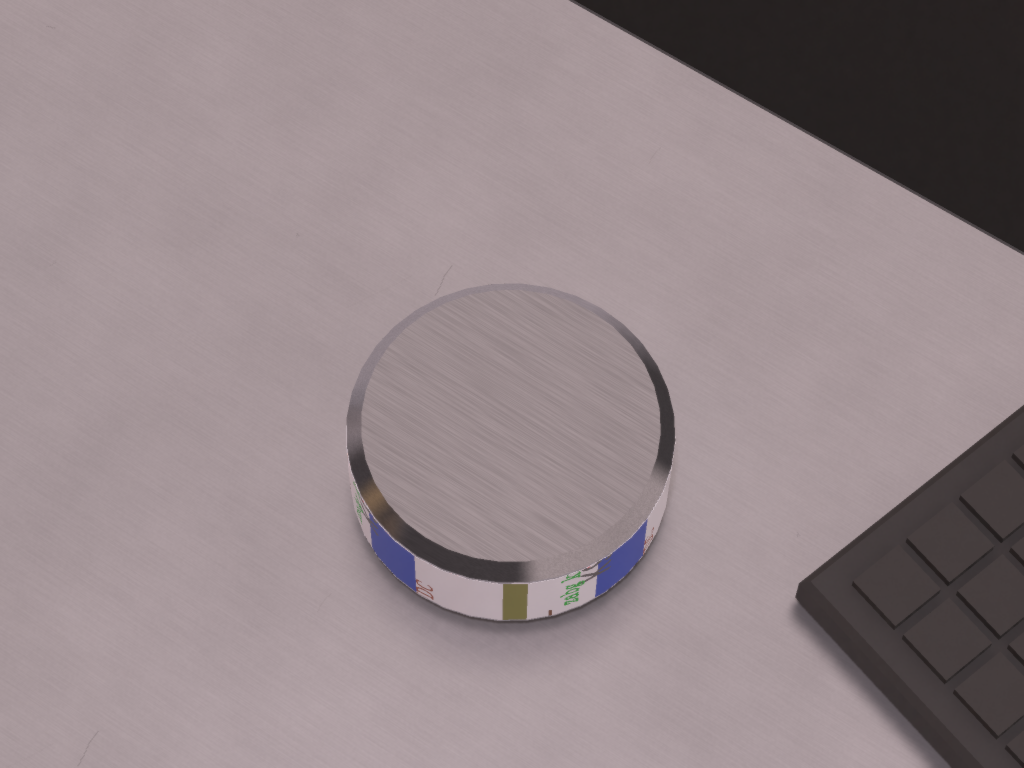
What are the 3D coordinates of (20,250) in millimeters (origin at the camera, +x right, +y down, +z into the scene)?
(-136, -37, 801)

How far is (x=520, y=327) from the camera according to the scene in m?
0.753

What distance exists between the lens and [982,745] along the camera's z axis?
72.7 centimetres

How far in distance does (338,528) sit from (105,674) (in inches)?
2.84

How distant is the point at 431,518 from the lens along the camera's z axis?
0.729 metres

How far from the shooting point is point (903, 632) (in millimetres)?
740

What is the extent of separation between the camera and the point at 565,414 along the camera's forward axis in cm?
74.2

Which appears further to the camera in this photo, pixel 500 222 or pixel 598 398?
pixel 500 222

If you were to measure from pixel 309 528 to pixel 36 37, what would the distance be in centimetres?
17.4

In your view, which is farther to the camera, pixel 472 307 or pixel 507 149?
pixel 507 149

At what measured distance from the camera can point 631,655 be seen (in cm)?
75.1

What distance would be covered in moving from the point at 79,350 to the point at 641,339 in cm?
15.3

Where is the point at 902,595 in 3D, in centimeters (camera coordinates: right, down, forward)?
(10.0, 5.4, 74.1)

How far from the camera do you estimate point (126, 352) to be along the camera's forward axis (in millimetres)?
788

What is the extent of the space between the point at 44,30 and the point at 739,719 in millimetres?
284

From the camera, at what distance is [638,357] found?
0.750 m
